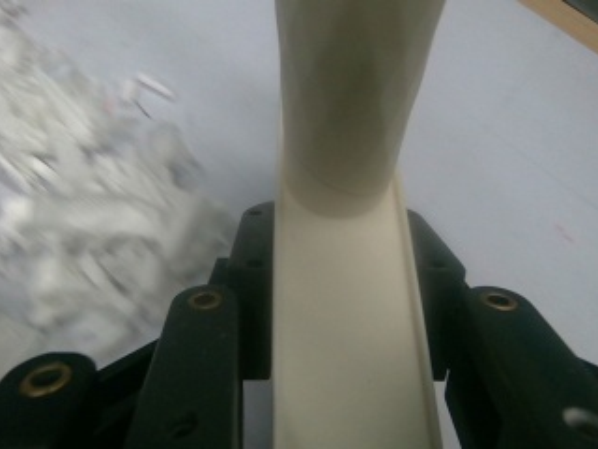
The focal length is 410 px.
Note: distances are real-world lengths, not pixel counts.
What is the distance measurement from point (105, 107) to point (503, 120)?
218mm

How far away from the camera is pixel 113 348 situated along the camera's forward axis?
5.31 inches

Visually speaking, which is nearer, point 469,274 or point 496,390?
point 496,390

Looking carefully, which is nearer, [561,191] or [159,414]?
[159,414]

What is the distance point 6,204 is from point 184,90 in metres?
0.091

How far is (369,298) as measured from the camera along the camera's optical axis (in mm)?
78

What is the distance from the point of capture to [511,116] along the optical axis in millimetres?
246

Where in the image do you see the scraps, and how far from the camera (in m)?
(21, 204), 0.149 m

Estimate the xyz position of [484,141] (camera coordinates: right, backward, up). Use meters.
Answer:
(0.105, -0.230, 0.047)

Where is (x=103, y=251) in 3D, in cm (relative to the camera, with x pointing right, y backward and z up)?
(-7.2, -14.9, -1.0)

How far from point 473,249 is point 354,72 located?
150 mm

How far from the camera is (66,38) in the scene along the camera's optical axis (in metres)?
0.192

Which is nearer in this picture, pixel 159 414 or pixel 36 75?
pixel 159 414

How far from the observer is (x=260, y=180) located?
0.181 meters

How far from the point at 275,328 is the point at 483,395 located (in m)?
0.036

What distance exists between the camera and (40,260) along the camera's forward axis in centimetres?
14.2

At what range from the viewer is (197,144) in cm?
18.1

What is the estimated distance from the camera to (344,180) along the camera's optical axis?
0.087 metres
